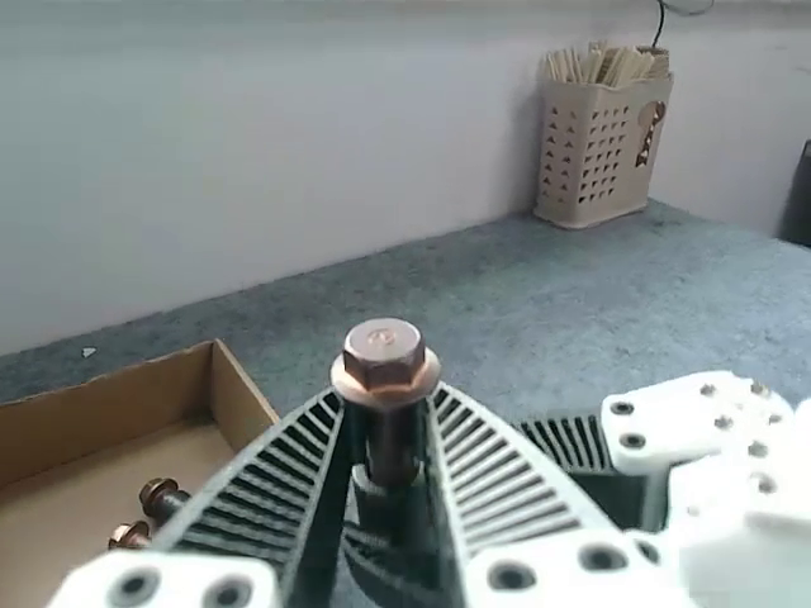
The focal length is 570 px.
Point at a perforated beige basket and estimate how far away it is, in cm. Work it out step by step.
Location: (596, 141)
Opposite edges: (597, 223), (608, 87)
Size in pixels = sqrt((608 - 597)**2 + (223 - 87)**2) = 136 px
Actual size ~ 15.4 cm
Depth = focal length * actual size / size in pixels = 570 * 15.4 / 136 = 64.5 cm
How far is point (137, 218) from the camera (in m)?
0.446
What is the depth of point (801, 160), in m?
1.014
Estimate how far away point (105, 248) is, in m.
0.442
